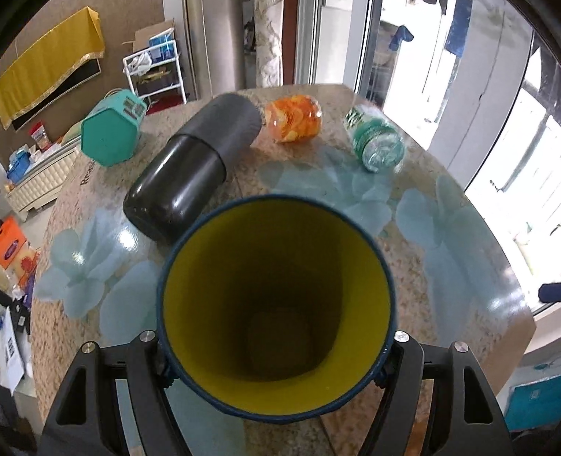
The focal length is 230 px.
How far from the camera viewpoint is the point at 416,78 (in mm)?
1474

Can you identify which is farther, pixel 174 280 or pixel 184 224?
pixel 184 224

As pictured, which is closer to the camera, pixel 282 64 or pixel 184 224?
pixel 184 224

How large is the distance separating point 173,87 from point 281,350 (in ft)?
4.741

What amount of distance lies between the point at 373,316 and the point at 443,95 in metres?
2.601

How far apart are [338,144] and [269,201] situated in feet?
0.853

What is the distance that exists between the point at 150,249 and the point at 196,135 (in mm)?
120

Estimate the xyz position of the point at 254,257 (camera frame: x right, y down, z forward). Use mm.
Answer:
(-12, 14, 108)

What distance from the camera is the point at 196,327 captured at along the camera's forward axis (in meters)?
0.078

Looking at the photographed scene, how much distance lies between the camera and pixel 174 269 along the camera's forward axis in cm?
6.9

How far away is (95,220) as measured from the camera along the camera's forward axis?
0.219 meters

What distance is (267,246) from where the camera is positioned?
0.103m

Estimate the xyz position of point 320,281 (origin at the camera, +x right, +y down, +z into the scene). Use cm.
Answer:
(2.1, 2.7, 11.2)

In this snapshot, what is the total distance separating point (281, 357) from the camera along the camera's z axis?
5.66 inches

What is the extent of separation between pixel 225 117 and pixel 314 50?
4.435 feet

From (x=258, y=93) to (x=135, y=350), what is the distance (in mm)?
480

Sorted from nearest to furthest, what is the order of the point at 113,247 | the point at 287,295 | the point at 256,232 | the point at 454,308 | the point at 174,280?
the point at 174,280 < the point at 256,232 < the point at 287,295 < the point at 454,308 < the point at 113,247

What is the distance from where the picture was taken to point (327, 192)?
247 mm

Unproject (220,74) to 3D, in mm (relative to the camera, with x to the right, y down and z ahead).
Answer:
(-363, -941, 1109)

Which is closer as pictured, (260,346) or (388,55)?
(260,346)

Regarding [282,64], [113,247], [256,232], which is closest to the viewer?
[256,232]

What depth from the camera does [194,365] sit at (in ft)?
0.192

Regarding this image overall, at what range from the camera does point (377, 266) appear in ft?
0.231
